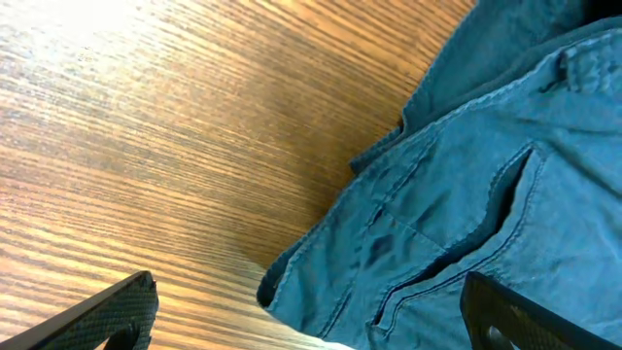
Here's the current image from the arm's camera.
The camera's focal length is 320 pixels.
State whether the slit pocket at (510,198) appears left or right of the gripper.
right
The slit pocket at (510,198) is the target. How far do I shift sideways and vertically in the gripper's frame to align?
12.4 cm to the right and 2.6 cm down
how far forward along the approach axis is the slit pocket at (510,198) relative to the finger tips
9.7 cm
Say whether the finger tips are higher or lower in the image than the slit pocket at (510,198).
lower
